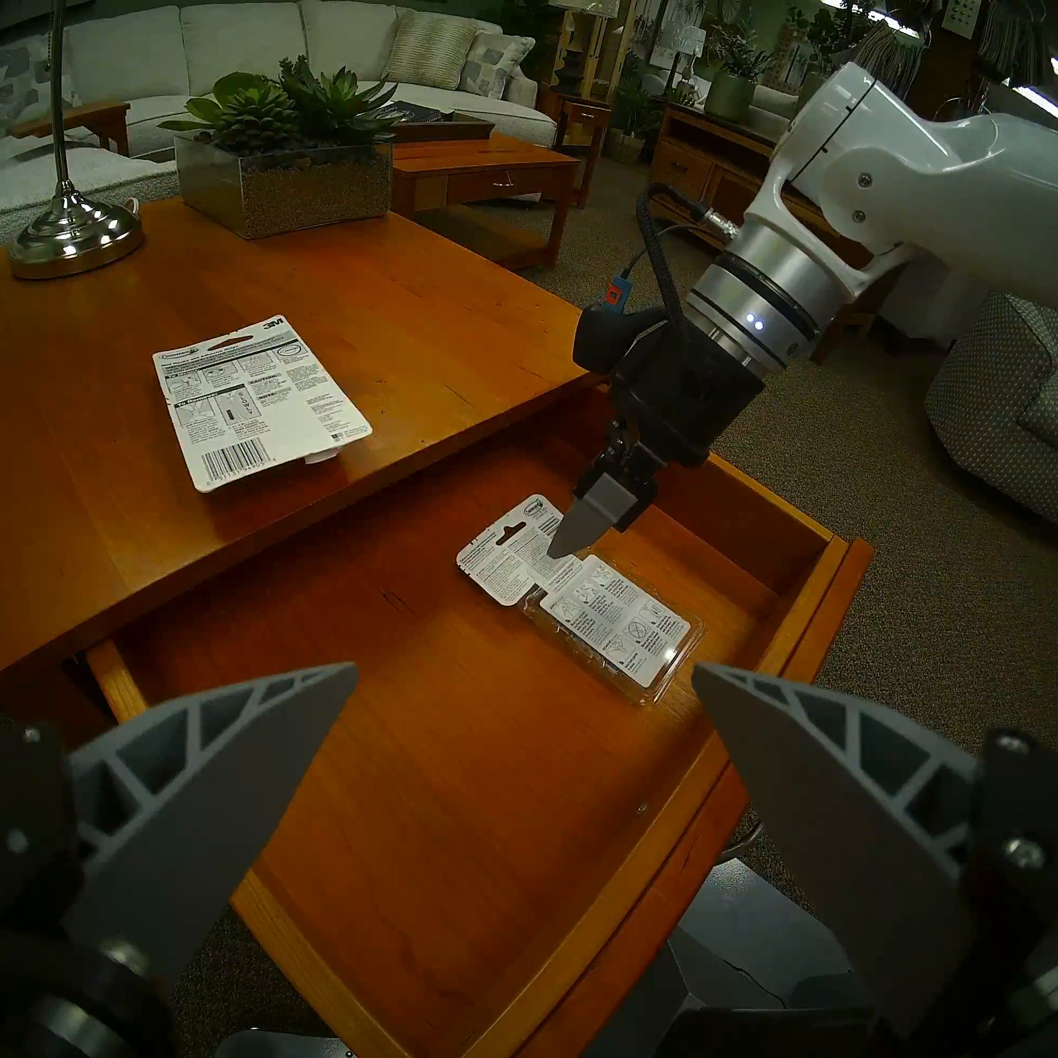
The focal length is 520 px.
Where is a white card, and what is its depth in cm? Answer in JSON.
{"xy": [260, 402], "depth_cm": 30.2}
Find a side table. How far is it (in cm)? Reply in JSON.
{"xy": [66, 472], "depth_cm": 26.6}
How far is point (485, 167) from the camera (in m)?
1.580
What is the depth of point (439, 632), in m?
0.365
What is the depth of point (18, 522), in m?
0.237
